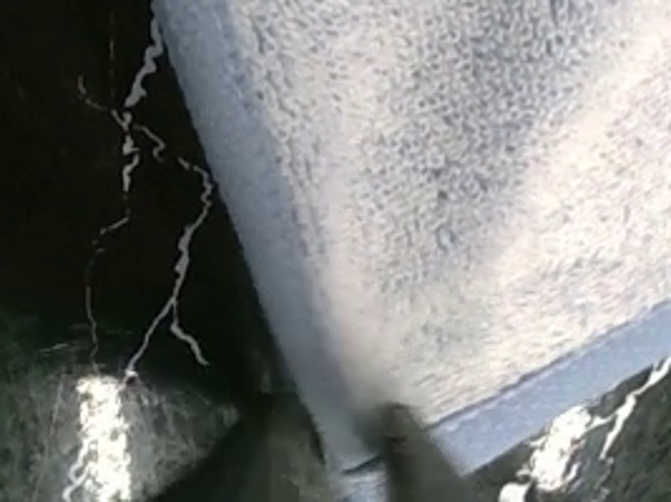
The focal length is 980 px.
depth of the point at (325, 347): 6 in
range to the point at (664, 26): 5 in
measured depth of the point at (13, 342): 5 in
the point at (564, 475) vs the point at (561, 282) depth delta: 2 in
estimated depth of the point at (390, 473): 4 in
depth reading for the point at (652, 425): 8 in
